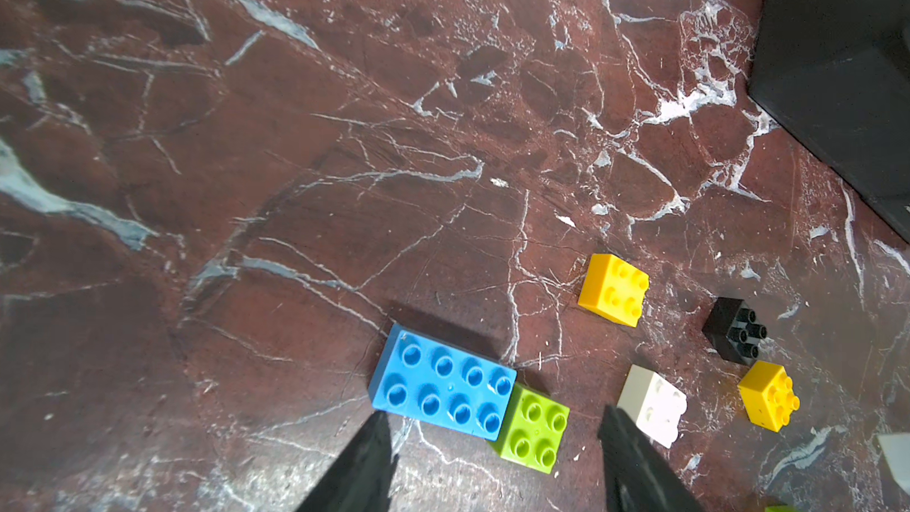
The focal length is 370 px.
Check whether the width of the orange-yellow brick at (614, 286) is under 2 centimetres.
no

Depth estimate for the orange-yellow brick at (614, 286), please. Use a full sentence.
The orange-yellow brick at (614, 286) sits 21.9 centimetres from the camera.

What does the long blue lego brick at (436, 384) measure lengthwise? Use a full sentence.
The longest side of the long blue lego brick at (436, 384) is approximately 6.5 centimetres.

